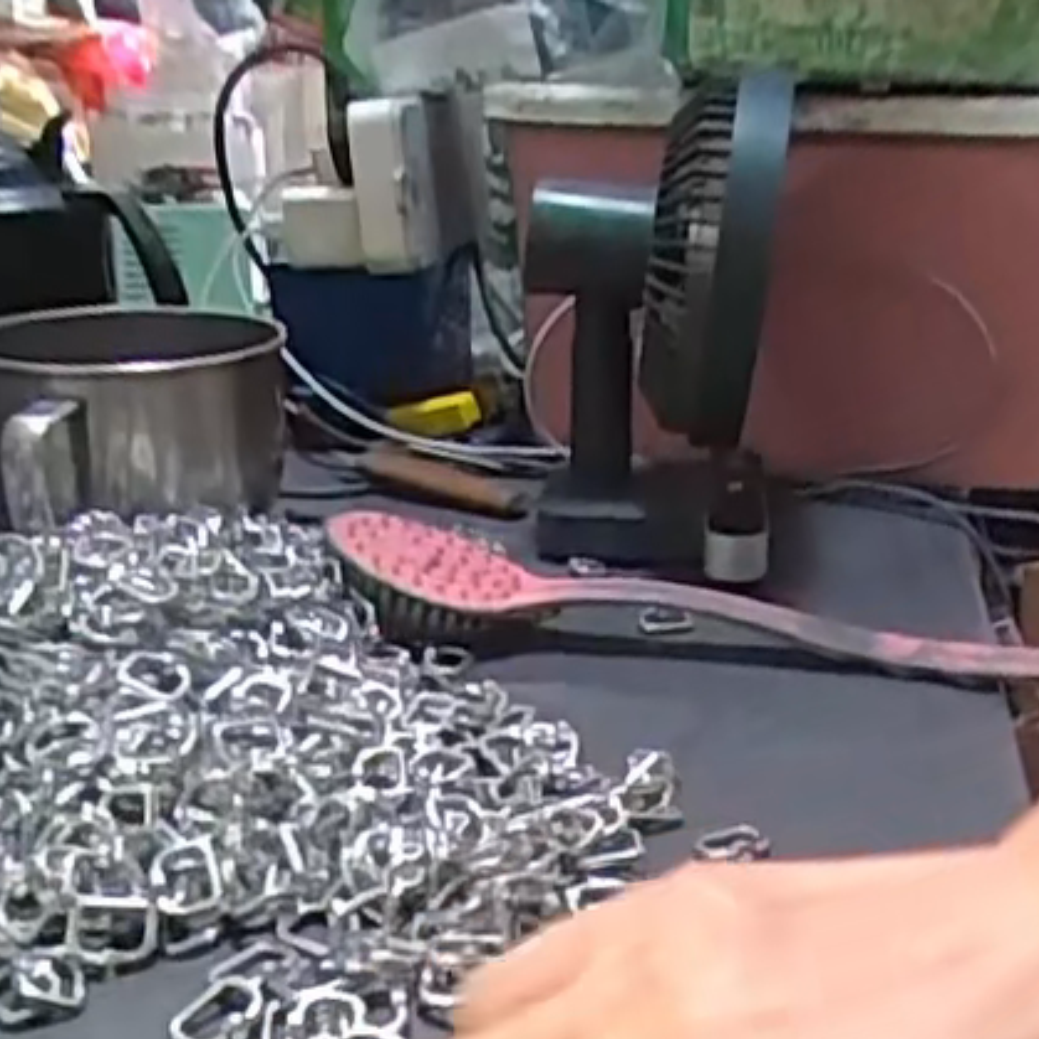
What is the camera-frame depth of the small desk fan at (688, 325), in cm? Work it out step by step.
Edges: (707, 81), (678, 573)
Physical size parallel to the image plane ≈ 22.4 cm
Size in the image = √((707 - 678)² + (573 - 81)²) = 493 px
Focal length ≈ 1450 px
Distance from the camera = focal length × physical size / size in the image = 1450 × 22.4 / 493 = 65.9 cm
